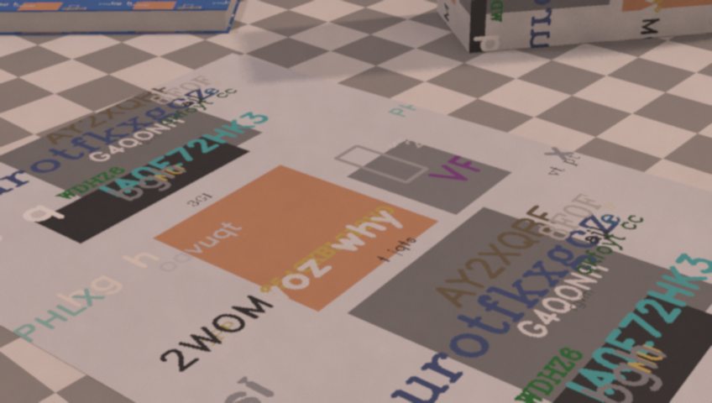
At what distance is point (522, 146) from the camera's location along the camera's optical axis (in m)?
0.42

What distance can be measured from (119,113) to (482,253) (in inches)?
7.43

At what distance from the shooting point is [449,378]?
29.6 centimetres

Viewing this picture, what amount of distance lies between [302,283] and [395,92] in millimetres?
158

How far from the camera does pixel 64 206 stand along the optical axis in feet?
1.26

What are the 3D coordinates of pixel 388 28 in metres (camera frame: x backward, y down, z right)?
(-0.546, -0.091, 0.017)

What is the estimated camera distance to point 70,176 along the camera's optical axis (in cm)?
40.6

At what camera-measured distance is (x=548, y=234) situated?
0.36 m

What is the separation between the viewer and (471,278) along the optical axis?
340 millimetres

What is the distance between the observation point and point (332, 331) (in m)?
0.32

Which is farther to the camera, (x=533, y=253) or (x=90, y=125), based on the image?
(x=90, y=125)

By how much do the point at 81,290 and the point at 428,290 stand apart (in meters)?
0.11

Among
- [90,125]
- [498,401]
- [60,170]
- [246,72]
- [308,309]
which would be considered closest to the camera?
[498,401]

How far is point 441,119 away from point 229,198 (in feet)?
0.35

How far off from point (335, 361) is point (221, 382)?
0.110ft

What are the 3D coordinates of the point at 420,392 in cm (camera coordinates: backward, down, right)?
(-29.1, 5.4, 1.8)

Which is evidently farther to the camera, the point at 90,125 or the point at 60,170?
the point at 90,125

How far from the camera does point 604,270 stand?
34.3cm

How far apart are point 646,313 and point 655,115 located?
0.15 m

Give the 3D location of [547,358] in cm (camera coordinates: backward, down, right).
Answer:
(-30.3, 4.6, 5.6)

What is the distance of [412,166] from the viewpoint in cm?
40.9

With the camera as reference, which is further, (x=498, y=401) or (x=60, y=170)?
(x=60, y=170)

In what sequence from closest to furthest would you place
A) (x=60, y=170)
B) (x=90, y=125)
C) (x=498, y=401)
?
(x=498, y=401) → (x=60, y=170) → (x=90, y=125)
